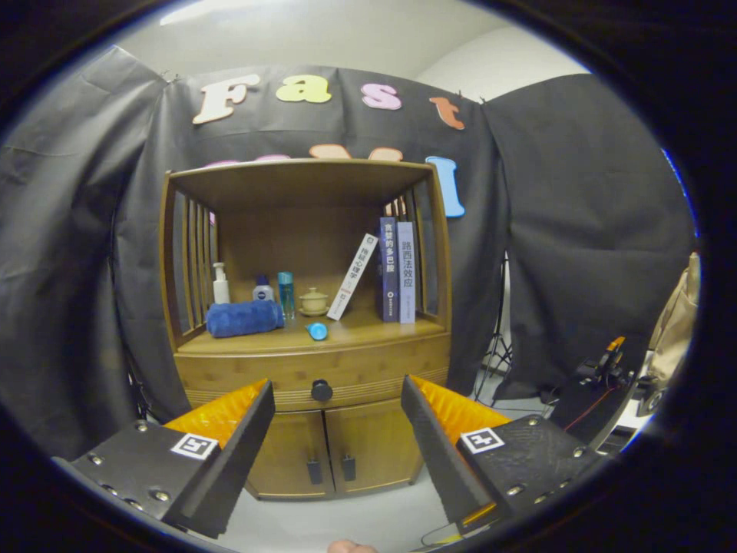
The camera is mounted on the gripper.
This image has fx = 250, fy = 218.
What depth would a depth sensor at the camera report for the spot at column 347, row 113? A rough figure will do. Tell me briefly.
Answer:
Maybe 845 mm.
What's the z-distance of the spot at column 437, row 110 from the camera? A rough figure will do. Tell me briefly.
Answer:
1019 mm.
Distance from the spot at column 305, row 105 to the countertop located at column 371, row 332? A rough figure will do. Answer in a sentence.
Answer:
The distance is about 1020 mm.
